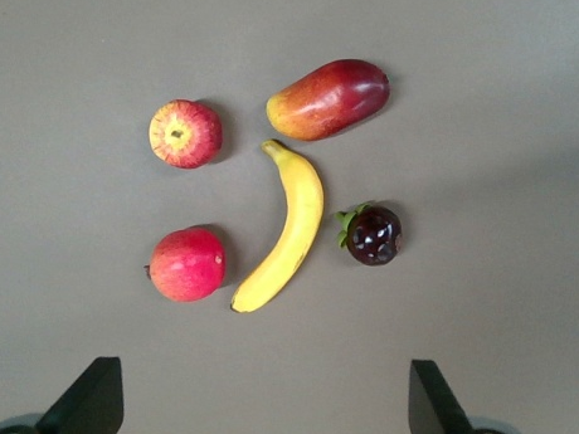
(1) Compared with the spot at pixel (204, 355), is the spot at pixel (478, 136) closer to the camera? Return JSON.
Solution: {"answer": true}
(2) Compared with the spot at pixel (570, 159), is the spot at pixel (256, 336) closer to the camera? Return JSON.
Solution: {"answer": false}
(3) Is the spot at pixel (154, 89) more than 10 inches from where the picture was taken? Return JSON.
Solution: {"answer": true}
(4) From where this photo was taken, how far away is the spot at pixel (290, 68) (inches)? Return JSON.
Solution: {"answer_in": 20}
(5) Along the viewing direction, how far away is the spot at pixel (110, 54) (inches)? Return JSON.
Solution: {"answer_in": 21}
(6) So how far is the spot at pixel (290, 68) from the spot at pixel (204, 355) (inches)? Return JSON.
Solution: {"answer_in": 14}
